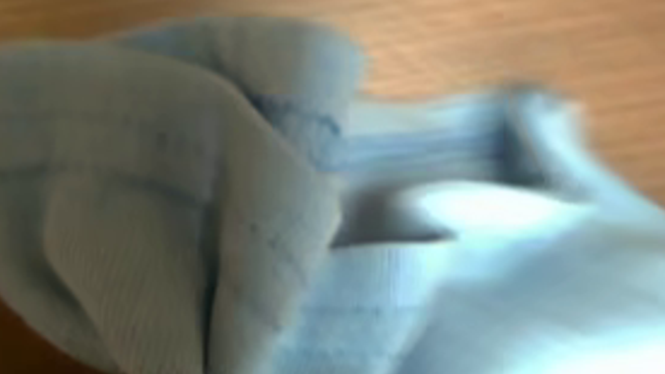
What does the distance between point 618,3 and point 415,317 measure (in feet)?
0.28

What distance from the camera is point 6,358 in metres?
0.17

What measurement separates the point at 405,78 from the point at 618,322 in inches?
2.74

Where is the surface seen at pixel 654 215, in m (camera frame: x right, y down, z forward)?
(0.071, 0.006, 0.191)

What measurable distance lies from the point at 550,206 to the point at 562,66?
32mm

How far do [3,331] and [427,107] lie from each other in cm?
10.9

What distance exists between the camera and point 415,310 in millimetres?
179

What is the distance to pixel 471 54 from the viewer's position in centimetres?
18.3

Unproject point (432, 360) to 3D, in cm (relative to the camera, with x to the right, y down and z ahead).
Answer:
(2.1, 3.8, 18.0)

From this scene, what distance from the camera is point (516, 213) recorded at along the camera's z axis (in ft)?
0.60

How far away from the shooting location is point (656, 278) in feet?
0.61

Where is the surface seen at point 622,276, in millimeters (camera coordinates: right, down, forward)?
(62, 19, 184)

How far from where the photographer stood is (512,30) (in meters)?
0.18

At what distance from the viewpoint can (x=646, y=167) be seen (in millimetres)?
191

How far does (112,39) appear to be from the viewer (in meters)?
0.17

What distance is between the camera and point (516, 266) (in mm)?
184
